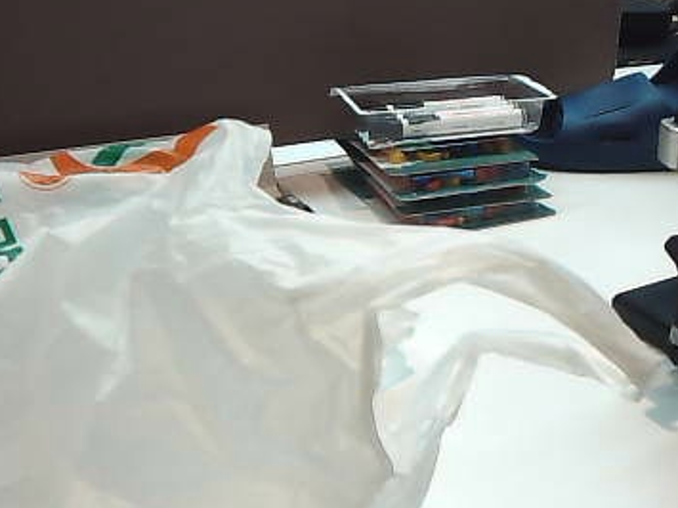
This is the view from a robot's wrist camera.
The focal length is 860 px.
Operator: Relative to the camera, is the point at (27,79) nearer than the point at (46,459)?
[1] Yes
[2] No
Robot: [2]
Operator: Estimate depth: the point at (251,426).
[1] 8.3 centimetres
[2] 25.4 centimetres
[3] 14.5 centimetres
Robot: [2]
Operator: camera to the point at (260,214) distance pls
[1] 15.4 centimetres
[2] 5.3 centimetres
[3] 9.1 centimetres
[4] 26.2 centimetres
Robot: [4]
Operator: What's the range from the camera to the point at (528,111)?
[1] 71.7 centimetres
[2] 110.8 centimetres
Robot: [1]
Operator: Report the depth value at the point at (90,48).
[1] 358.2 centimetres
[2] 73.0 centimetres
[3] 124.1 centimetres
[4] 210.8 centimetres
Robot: [2]
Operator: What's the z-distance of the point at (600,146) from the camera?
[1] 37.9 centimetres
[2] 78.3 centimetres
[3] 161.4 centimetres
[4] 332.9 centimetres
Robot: [2]
